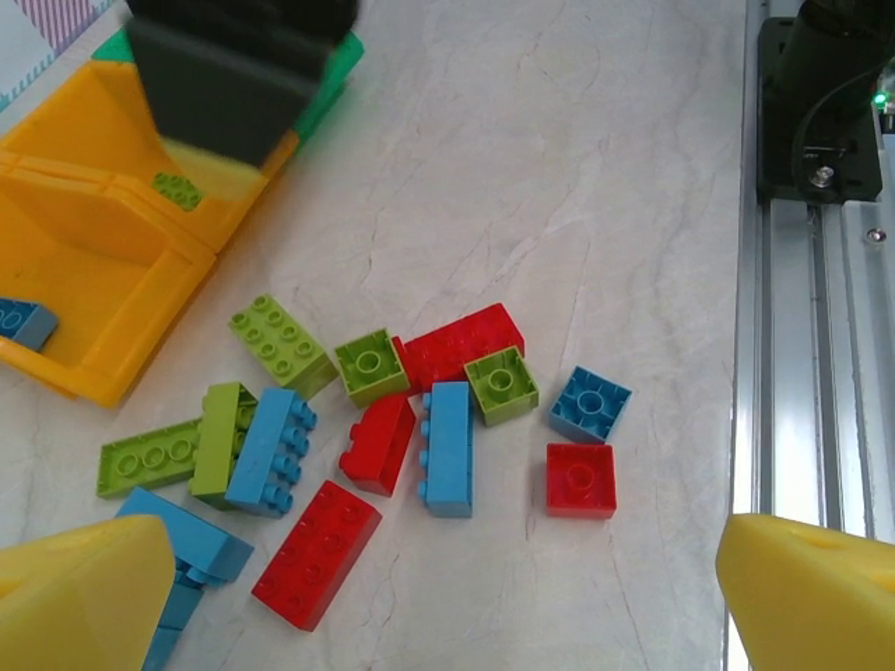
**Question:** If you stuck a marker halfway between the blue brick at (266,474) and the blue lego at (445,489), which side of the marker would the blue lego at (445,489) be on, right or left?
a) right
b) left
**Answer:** a

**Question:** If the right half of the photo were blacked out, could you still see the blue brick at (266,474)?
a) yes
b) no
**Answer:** a

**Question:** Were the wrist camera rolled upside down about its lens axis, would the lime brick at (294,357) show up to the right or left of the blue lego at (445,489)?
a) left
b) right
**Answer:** b

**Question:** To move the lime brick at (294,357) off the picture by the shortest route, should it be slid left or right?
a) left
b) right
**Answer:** a

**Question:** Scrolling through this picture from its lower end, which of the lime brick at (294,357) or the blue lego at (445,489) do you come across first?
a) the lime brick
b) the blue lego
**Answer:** b

